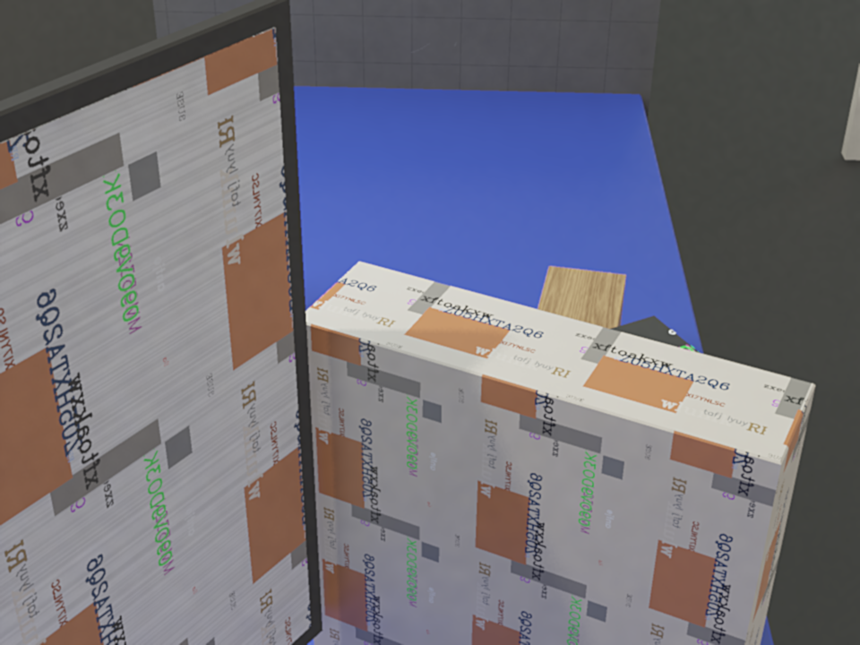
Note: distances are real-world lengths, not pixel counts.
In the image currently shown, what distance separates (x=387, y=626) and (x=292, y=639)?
0.05m

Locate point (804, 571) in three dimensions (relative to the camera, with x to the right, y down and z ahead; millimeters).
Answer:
(615, 409, 2129)

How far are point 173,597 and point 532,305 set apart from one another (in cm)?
60.4

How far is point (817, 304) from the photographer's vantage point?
281.4 centimetres

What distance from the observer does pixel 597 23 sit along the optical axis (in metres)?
1.42

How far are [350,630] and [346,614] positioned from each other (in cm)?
1.1

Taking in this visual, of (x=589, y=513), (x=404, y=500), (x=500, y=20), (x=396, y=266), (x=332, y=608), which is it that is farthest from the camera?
(x=500, y=20)

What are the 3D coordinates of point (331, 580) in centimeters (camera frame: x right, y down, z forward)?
(-4.8, 12.8, 63.9)

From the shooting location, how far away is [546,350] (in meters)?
0.54

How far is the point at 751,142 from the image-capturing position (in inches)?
137.33

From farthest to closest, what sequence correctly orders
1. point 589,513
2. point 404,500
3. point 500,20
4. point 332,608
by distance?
point 500,20
point 332,608
point 404,500
point 589,513

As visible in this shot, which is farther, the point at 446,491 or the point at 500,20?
the point at 500,20

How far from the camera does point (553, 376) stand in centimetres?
52.7

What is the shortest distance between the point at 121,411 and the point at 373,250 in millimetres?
706

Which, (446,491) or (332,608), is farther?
(332,608)

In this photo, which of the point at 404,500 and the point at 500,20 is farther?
the point at 500,20

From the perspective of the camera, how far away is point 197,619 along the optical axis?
55.5cm

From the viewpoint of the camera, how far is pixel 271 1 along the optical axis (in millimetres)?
465

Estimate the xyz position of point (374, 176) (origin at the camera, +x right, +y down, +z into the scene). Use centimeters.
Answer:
(-5.5, -14.6, 129.0)

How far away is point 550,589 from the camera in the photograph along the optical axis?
1.877ft

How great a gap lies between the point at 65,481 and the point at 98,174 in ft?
0.37

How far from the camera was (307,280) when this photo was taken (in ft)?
3.68

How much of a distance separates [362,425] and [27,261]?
0.664 ft
